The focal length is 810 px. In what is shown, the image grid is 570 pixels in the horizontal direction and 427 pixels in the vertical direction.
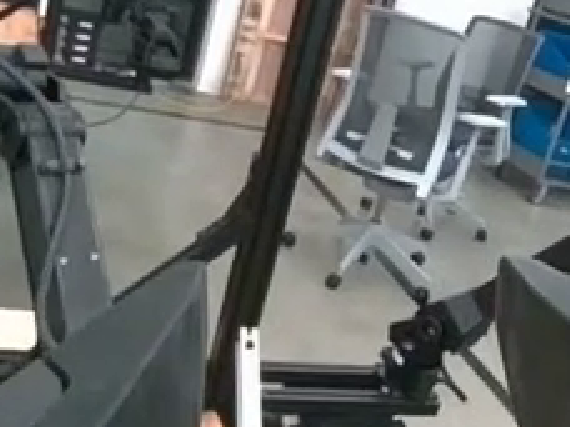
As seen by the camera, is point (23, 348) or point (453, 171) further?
point (453, 171)

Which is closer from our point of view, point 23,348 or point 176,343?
point 176,343

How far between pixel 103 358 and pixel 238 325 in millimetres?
816

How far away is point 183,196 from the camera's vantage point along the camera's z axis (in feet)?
13.724

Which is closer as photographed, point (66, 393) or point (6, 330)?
point (66, 393)

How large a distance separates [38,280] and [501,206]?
4.741 meters

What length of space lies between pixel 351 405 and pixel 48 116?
0.563m

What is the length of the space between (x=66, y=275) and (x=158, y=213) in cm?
338.5

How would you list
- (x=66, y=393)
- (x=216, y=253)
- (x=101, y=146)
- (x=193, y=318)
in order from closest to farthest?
(x=66, y=393)
(x=193, y=318)
(x=216, y=253)
(x=101, y=146)

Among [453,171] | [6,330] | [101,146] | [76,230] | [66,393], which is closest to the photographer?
[66,393]

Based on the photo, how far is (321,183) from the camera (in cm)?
463.6

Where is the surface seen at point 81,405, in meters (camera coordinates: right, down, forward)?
(-0.017, 0.016, 0.067)

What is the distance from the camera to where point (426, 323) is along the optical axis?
0.981 m

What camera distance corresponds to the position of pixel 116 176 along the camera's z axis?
13.650 feet

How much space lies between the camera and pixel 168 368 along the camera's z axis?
0.263ft

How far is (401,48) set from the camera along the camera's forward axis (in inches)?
135.01

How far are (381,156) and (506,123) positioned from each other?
2.148 ft

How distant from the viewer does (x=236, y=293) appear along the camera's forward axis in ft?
2.869

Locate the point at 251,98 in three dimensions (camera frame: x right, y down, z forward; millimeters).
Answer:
(-259, -891, 6211)

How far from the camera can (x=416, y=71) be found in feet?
11.259

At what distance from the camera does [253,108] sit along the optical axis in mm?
6231

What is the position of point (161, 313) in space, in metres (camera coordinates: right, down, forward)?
(-0.013, 0.010, 0.087)

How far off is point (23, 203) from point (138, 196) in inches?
138.35
